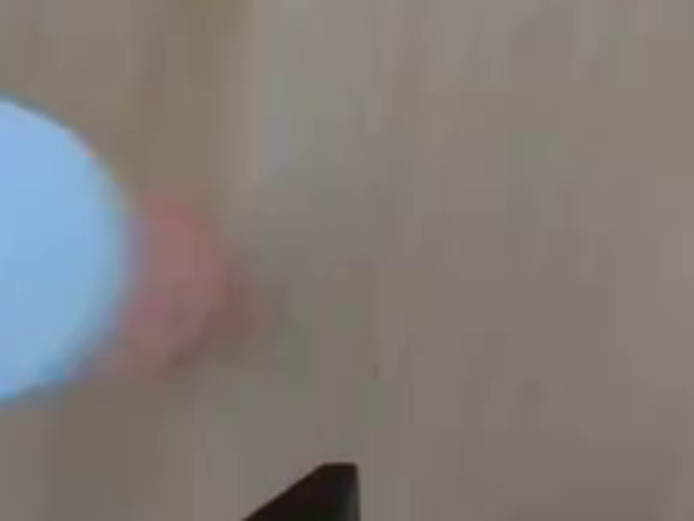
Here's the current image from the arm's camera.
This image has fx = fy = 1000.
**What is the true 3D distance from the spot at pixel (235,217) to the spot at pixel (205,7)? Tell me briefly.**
31 mm

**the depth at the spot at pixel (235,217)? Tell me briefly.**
Maybe 149 mm.

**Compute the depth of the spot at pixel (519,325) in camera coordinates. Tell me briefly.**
Around 144 mm.

